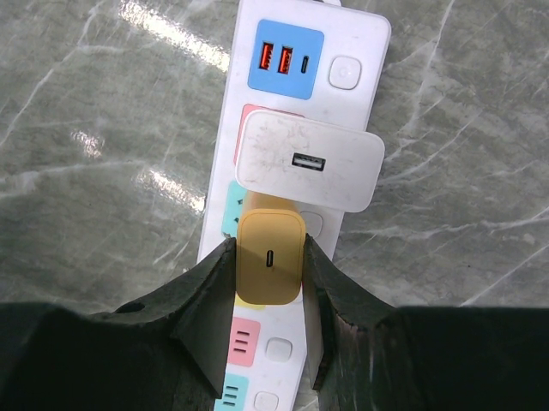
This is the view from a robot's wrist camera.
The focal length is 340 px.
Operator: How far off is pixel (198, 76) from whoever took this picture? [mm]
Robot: 205 mm
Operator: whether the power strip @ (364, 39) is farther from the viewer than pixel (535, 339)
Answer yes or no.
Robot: Yes
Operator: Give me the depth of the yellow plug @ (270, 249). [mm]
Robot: 136 mm
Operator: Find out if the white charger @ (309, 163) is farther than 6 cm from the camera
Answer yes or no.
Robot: Yes
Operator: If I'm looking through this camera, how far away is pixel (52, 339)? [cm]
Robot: 3.8 cm
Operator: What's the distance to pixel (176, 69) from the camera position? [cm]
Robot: 20.4 cm
